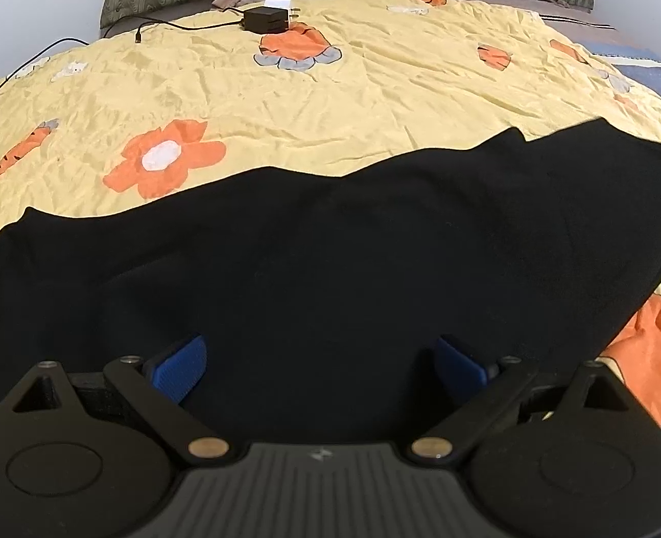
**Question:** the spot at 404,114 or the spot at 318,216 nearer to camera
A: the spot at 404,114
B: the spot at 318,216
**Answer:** B

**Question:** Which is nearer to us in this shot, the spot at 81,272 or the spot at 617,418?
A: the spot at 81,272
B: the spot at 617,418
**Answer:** B

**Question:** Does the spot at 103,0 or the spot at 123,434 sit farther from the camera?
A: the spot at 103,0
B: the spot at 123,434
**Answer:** A

